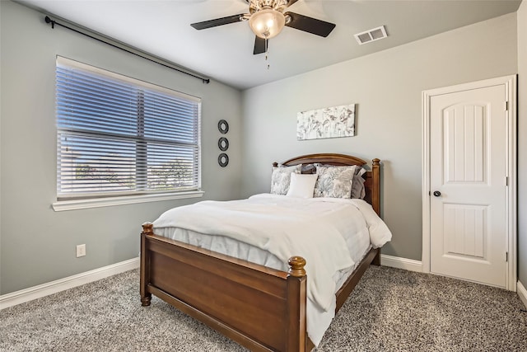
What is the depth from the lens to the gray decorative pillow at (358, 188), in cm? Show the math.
Opposite edges: (358, 175), (357, 198)
Physical size across the view: about 28.5 cm
Size in the image = sqrt((358 - 357)^2 + (198 - 175)^2) = 23 px
Focal length: about 240 px
Distance from the camera = focal length * physical size / size in the image = 240 * 28.5 / 23 = 297.4 cm
